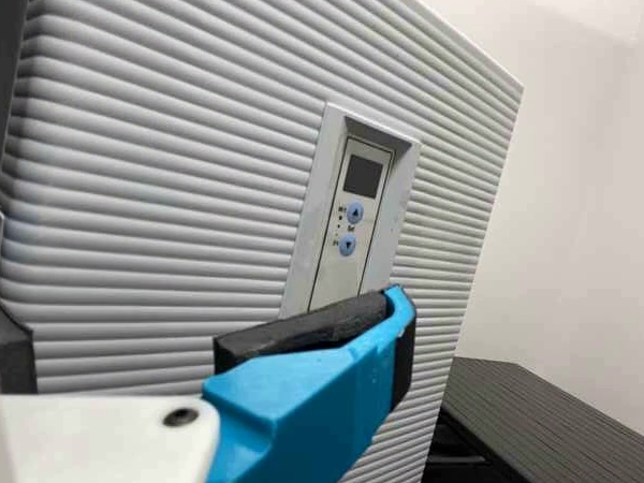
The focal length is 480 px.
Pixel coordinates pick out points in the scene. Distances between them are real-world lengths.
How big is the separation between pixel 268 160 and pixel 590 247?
2.890ft

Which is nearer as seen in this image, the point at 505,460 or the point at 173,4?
the point at 173,4

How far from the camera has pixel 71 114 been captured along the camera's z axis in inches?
6.70

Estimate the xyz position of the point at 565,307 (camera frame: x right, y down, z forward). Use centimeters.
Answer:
(47.7, 12.9, 94.8)

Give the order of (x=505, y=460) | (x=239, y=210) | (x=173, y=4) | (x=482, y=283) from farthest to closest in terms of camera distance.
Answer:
1. (x=482, y=283)
2. (x=505, y=460)
3. (x=239, y=210)
4. (x=173, y=4)

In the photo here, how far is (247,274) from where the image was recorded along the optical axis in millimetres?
230

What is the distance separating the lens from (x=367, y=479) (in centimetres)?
33.9

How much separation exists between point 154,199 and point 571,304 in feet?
3.062

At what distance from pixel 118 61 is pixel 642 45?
102.7 centimetres

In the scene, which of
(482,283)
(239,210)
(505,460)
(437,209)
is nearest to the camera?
(239,210)

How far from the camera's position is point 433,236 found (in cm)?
32.3

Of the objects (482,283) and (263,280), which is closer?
(263,280)

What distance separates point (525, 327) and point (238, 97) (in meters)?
0.856

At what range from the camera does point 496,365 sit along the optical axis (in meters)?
0.632

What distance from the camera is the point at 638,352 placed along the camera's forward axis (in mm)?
813

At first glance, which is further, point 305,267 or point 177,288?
point 305,267

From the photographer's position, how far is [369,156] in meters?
0.268

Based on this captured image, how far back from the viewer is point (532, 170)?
870 millimetres

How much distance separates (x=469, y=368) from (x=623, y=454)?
7.26 inches

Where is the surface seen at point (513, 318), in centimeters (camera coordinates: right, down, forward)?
(35.8, 14.3, 90.3)

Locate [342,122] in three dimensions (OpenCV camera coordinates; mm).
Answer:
(11, -60, 245)

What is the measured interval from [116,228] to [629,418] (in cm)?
91.1

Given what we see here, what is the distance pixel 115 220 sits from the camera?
187mm
